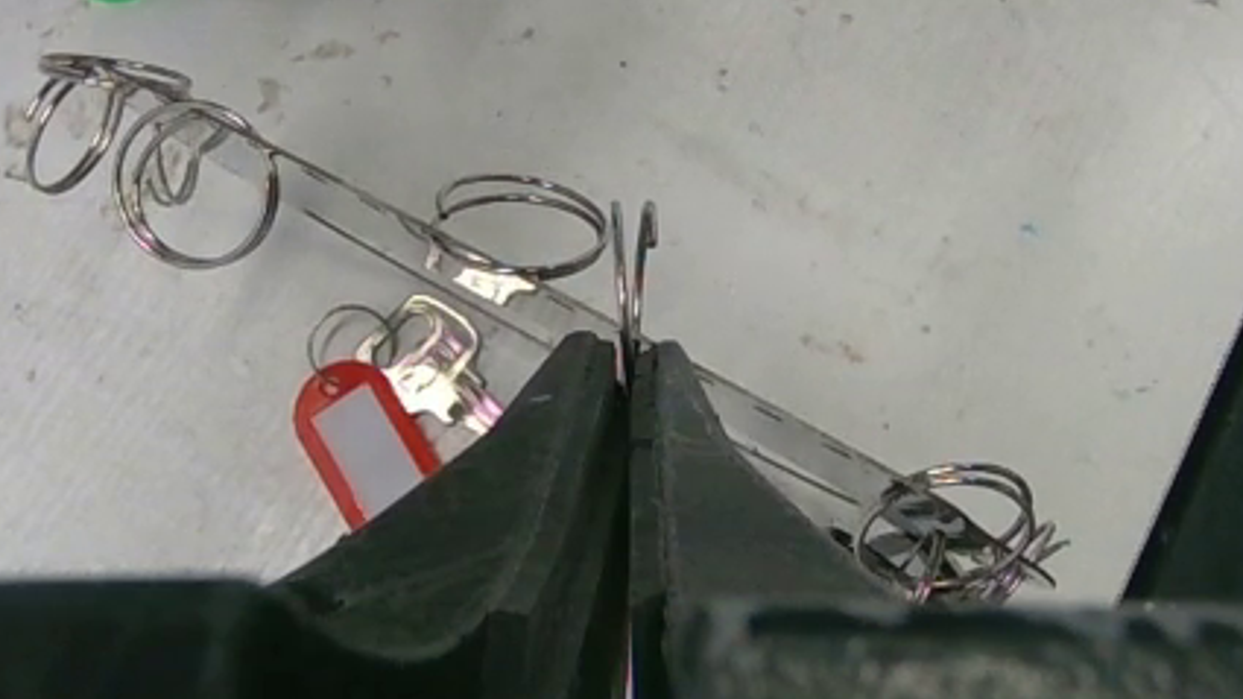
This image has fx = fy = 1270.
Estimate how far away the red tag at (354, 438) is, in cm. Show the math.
Physical size ≈ 2.1 cm
Edges: (313, 466), (401, 407)
Size in the image = √((401 − 313)² + (466 − 407)²) = 106 px
Distance = focal length × physical size / size in the image = 1270 × 2.1 / 106 = 25.2 cm
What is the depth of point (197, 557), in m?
0.256
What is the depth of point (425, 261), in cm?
27.7
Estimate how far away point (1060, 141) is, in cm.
29.4
